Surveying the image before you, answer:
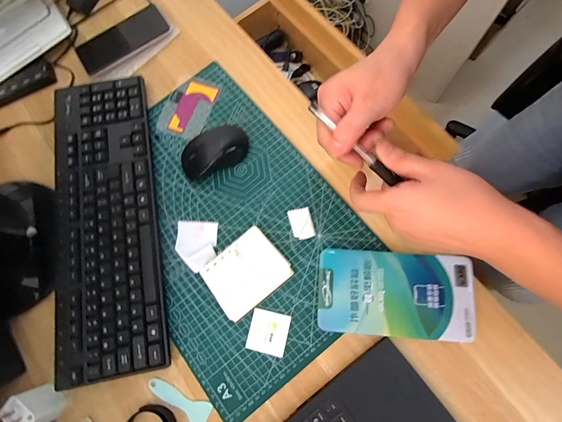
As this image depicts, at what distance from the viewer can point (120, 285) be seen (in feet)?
1.282

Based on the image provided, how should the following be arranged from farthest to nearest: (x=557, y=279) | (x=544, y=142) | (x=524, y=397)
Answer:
(x=544, y=142) > (x=524, y=397) > (x=557, y=279)

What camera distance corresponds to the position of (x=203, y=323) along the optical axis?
0.395m

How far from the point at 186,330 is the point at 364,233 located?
0.274 m

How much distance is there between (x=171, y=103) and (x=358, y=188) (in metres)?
0.347

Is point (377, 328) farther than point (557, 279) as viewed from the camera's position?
Yes

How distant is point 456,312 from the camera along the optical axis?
354 millimetres

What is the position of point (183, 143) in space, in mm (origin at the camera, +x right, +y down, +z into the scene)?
(-153, -105, 463)

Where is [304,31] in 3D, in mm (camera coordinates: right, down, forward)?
(44, -338, 557)

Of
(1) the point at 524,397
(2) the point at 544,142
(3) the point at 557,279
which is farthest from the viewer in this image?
(2) the point at 544,142

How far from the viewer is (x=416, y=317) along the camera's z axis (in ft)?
1.170

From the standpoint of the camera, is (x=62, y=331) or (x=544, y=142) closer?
(x=62, y=331)

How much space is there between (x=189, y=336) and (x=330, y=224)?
0.241m

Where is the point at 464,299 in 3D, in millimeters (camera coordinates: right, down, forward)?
(223, 108, 360)

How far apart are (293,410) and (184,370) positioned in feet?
0.482

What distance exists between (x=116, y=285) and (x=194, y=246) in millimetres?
111

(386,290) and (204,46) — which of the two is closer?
(386,290)

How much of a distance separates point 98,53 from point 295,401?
0.650 m

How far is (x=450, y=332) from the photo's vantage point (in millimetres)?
346

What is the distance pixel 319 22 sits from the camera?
0.541m

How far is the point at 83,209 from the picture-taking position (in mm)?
418

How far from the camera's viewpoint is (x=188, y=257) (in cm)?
40.9

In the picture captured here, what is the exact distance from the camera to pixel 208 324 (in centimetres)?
39.4
